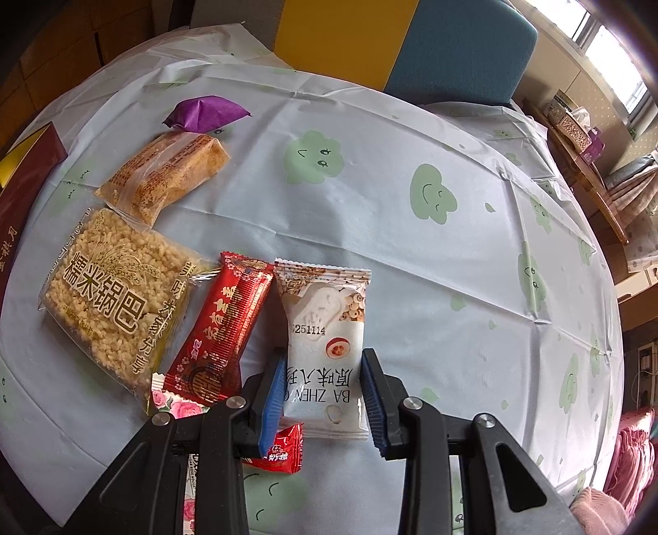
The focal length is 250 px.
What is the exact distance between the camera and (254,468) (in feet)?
0.316

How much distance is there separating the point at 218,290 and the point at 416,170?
18.2 centimetres

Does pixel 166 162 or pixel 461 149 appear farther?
pixel 461 149

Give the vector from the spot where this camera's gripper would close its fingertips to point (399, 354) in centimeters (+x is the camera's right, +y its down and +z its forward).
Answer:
(4.1, 0.1, 0.3)

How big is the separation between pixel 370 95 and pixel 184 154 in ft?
0.730

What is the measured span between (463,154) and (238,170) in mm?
229

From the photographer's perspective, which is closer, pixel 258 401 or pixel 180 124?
pixel 258 401

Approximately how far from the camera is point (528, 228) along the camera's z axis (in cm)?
19.9

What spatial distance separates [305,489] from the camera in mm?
96

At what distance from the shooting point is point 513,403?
131 mm

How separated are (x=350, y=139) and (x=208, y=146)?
118mm

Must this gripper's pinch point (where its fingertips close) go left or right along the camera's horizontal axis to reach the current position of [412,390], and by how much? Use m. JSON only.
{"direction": "right", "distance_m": 0.048}

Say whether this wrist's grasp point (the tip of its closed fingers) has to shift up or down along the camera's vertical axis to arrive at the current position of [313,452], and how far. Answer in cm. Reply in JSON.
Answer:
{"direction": "down", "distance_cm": 4.4}

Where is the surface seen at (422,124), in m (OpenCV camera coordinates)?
(0.111, -0.181, 0.223)

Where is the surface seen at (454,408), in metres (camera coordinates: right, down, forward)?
(0.079, 0.073, 0.125)

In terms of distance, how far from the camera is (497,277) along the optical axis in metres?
0.167

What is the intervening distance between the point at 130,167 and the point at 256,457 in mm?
175

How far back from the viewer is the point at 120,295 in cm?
9.4

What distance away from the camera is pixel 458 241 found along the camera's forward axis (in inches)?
6.72

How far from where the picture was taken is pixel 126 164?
11.7cm

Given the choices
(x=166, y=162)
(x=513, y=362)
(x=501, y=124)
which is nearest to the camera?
(x=166, y=162)

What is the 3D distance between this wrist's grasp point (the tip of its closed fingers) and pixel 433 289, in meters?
0.081

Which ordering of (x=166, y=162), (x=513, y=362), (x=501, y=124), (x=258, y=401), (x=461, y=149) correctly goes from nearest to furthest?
(x=258, y=401)
(x=166, y=162)
(x=513, y=362)
(x=461, y=149)
(x=501, y=124)

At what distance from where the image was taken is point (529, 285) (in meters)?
0.172

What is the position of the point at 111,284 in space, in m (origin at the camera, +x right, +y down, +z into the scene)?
(-0.107, -0.001, 0.095)

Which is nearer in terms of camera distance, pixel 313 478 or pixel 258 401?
pixel 258 401

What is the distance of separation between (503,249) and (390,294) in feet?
0.425
